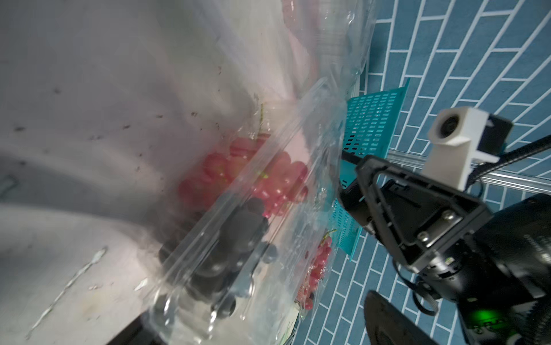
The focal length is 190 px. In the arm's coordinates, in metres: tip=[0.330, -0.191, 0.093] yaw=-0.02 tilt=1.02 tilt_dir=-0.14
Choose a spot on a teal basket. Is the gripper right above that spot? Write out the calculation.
Teal basket: pixel (374, 109)
Spot straight below the gripper: (169, 228)
Error right in the image: about 0.367 m
Error up in the image: about 0.009 m
Image right, in the arm's axes = (cos(yaw), sin(yaw)) = (cos(-0.02), sin(-0.02)) = (1.000, -0.020)
Image up, in the arm's axes = (-sin(yaw), cos(yaw)) = (0.020, 1.000)
Move = error right * image right + error up * image up = 0.367 * (1.000, -0.020) + 0.009 * (0.020, 1.000) = (0.367, 0.002) m
New position = tip + move = (0.330, -0.191) + (0.367, 0.002) = (0.697, -0.189) m
Length of the move = sqrt(0.367^2 + 0.002^2) = 0.367 m
Lined up (within 0.02 m)? 0.367 >= 0.02, so no
